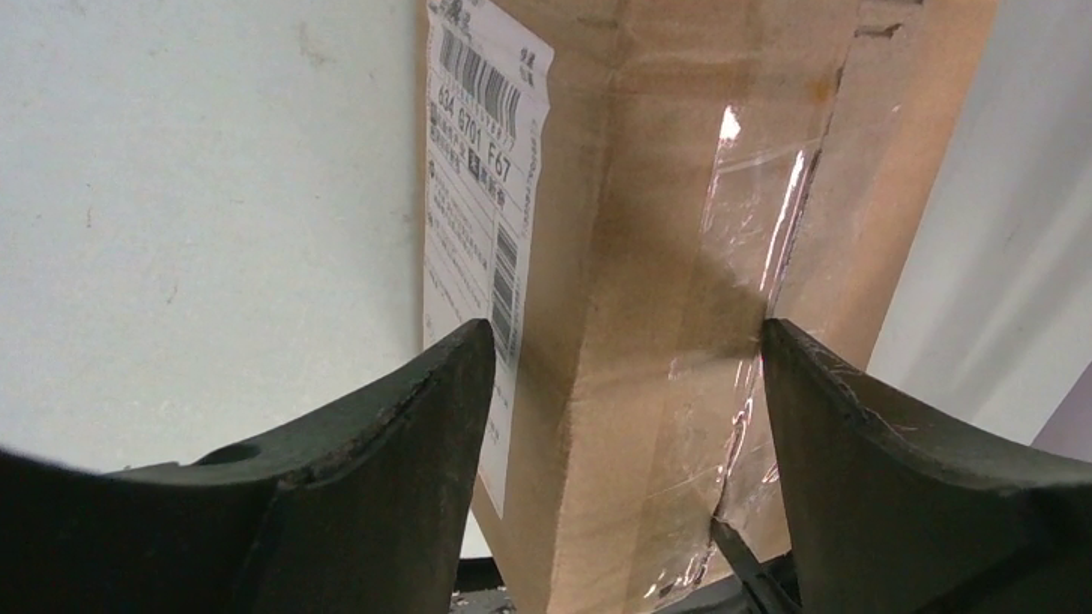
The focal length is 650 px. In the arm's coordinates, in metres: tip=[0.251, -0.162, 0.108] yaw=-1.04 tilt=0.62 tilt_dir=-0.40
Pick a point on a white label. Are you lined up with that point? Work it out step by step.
White label: at (488, 57)
Where the gripper would land if it went straight down: (626, 331)
Error right in the image ≈ -0.017 m
Error up in the image ≈ 0.058 m
Image right, in the arm's axes = (cos(yaw), sin(yaw)) = (cos(-1.04), sin(-1.04)) = (0.506, -0.862)
Image up, in the arm's axes = (-sin(yaw), cos(yaw)) = (0.862, 0.506)
Move = error right · image right + error up · image up = -0.017 · (0.506, -0.862) + 0.058 · (0.862, 0.506) = (0.041, 0.044) m
Goal = tip + move = (0.251, -0.162) + (0.041, 0.044) = (0.292, -0.118) m
Length of the move = √(0.041² + 0.044²) = 0.060 m
Lined up (within 0.02 m)? 0.060 ≥ 0.02, so no
